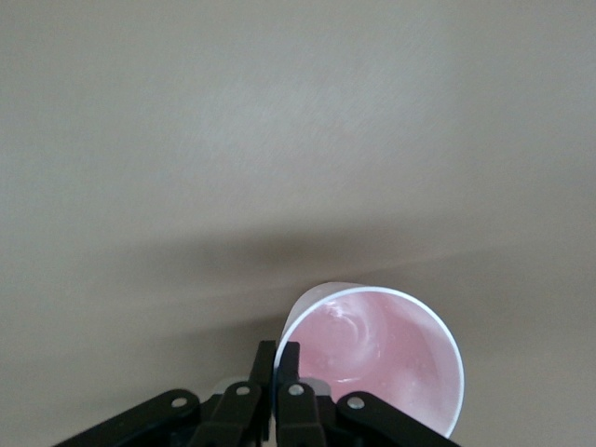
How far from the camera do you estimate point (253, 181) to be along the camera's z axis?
0.22 meters

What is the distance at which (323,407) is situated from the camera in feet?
0.38

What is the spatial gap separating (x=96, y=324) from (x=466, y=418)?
25.7 cm

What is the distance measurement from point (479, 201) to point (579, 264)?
8.3cm

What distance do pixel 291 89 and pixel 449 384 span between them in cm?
17.6

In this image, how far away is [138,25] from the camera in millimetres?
208

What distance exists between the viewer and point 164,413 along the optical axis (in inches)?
4.07

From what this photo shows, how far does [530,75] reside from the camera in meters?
0.22

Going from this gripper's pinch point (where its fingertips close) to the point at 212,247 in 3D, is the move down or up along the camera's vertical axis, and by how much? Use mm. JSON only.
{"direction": "up", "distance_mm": 50}

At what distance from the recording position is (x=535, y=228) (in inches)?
9.20

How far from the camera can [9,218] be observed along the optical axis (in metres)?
0.22

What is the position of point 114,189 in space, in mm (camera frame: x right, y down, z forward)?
(-114, -23, 220)

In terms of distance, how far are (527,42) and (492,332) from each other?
0.610 feet

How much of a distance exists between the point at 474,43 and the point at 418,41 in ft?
0.11

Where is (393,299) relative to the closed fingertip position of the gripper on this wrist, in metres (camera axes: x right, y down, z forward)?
(0.056, -0.027, 0.013)

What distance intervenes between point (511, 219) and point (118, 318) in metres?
0.26

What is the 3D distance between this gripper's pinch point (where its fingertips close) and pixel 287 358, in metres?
0.02

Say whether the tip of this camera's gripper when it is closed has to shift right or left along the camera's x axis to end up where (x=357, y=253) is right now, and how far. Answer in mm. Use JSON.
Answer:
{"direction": "right", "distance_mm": 46}

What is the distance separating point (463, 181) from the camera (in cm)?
22.8

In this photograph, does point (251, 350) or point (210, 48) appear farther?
point (251, 350)

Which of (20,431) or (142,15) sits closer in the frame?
(142,15)

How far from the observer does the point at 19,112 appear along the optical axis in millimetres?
212

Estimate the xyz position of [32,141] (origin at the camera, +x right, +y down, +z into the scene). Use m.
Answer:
(-0.161, -0.052, 0.214)

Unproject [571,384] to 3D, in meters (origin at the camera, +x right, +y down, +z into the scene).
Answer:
(0.188, 0.109, 0.249)

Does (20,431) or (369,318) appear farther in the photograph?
(20,431)
